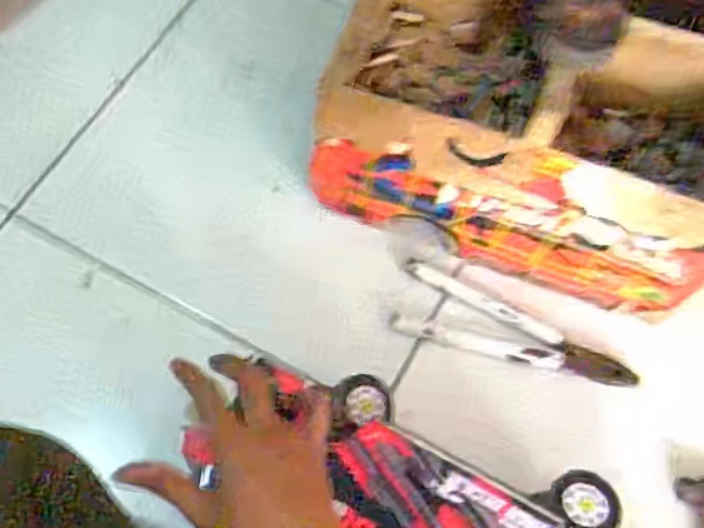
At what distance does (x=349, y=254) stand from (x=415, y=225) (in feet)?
0.220

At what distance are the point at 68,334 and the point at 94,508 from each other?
23.6 cm

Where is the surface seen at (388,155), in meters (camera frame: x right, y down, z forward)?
(0.027, -0.087, 0.634)

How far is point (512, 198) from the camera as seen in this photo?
24.62 inches

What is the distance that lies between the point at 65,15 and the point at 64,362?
1.279 feet

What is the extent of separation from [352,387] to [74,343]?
0.272m

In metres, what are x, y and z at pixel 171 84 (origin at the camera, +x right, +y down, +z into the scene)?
(-0.195, -0.190, 0.806)

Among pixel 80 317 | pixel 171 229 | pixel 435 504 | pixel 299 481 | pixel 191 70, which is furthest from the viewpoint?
pixel 191 70

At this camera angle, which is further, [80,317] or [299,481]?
[80,317]

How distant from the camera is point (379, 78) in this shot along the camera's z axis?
651mm

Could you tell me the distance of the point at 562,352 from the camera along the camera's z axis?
2.211 feet

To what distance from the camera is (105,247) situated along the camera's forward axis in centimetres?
72.6

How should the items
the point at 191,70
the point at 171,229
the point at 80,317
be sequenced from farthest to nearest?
the point at 191,70 → the point at 171,229 → the point at 80,317

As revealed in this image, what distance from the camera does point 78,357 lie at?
0.657 meters

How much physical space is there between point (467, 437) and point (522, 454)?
0.187 feet

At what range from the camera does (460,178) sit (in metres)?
0.628

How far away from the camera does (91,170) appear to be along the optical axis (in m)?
0.735

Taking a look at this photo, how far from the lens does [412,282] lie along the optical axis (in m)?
0.692

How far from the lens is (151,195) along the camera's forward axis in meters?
0.741

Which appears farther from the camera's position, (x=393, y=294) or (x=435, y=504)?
(x=393, y=294)

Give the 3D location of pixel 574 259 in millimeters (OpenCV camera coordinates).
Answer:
(186, -2, 667)

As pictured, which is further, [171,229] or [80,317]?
[171,229]

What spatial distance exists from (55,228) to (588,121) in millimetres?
499
